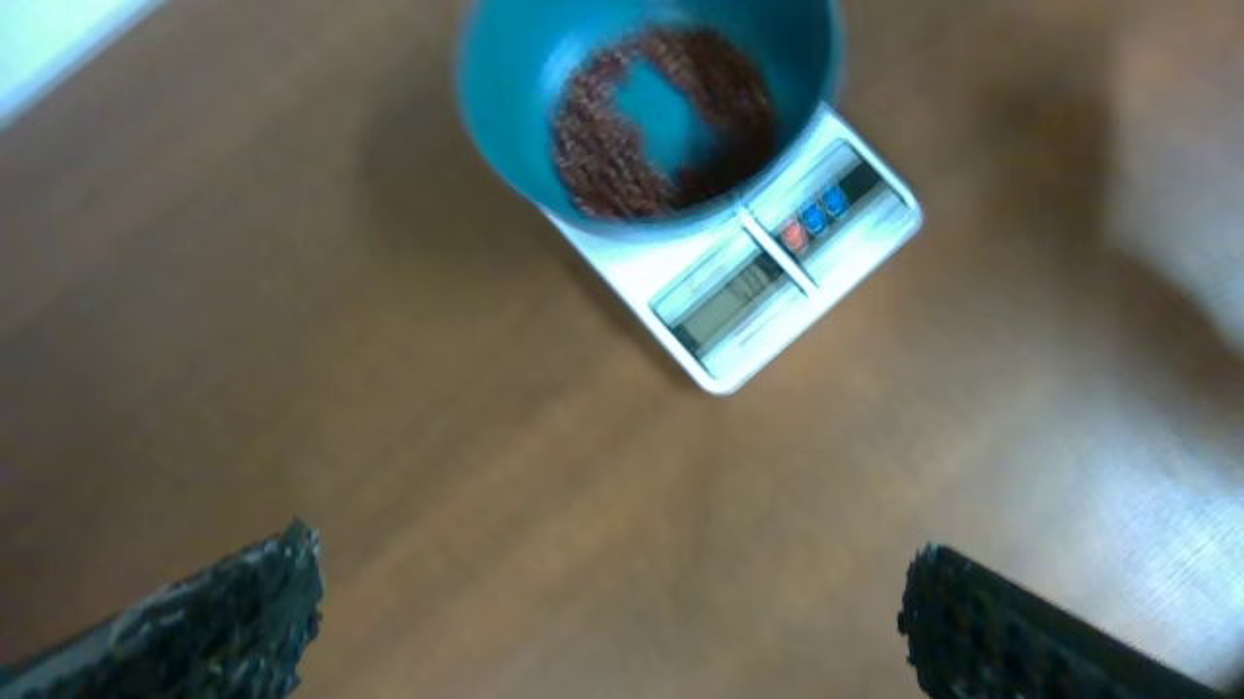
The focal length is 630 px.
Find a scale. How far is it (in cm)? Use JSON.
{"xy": [727, 288], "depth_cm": 33.5}
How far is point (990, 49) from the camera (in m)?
0.364
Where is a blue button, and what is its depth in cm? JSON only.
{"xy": [836, 197], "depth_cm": 33.8}
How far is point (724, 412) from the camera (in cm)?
34.1
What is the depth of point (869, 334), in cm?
33.9
